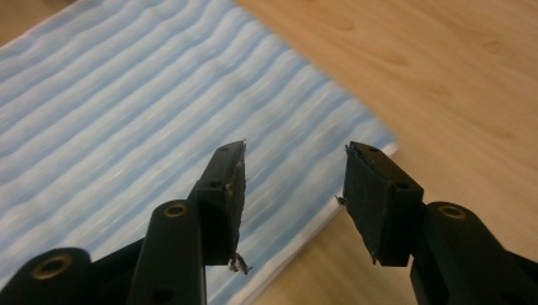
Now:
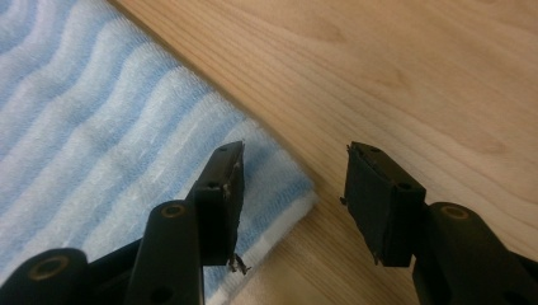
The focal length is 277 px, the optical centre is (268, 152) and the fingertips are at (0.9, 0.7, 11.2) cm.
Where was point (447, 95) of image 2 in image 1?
[474, 101]
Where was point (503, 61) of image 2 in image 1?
[506, 85]
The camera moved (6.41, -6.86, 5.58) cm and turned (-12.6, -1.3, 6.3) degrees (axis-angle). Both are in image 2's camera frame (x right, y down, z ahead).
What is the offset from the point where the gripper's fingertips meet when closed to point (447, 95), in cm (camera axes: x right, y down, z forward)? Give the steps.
Same point in image 1: (474, 101)
Lens distortion: small
With the camera's turn undone = (474, 101) rotated by (12.6, 1.3, -6.3) degrees = (490, 7)
Parallax in y = 7 - 95 = -88 px
Pixels from centre = 7 - 152 = -145 px
Depth = (focal length * move down - pixels from centre * move ahead) / parallax = (277 * (-6.86) - (-145) * 5.58) / (-88) = (-1900.22 - (-809.1)) / (-88) = -1091.12 / (-88) = 12.4 cm
Right of the camera = (x - centre x) * depth / focal length = (447 - 268) * 12.4 / 277 = 8.0 cm
Down from the camera = (y - centre y) * depth / focal length = (95 - 152) * 12.4 / 277 = -2.6 cm
Offset = (right, down, depth) - fingertips = (8.0, -2.6, 12.4) - (0.9, 0.7, 11.2) = (7.1, -3.3, 1.2) cm
Between the fingers? no
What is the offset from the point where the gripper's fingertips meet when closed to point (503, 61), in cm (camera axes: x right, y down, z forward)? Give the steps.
Same point in image 1: (506, 85)
Lens distortion: small
With the camera's turn undone = (506, 85) rotated by (12.6, 1.3, -6.3) degrees = (528, -17)
Parallax in y = -17 - 61 = -78 px
Pixels from centre = -17 - 152 = -169 px
Depth = (focal length * move down - pixels from centre * move ahead) / parallax = (277 * (-6.86) - (-169) * 5.58) / (-78) = (-1900.22 - (-943.02)) / (-78) = -957.2 / (-78) = 12.3 cm
Right of the camera = (x - centre x) * depth / focal length = (503 - 268) * 12.3 / 277 = 10.4 cm
Down from the camera = (y - centre y) * depth / focal length = (61 - 152) * 12.3 / 277 = -4.0 cm
Offset = (right, down, depth) - fingertips = (10.4, -4.0, 12.3) - (0.9, 0.7, 11.2) = (9.5, -4.7, 1.1) cm
Between the fingers? no
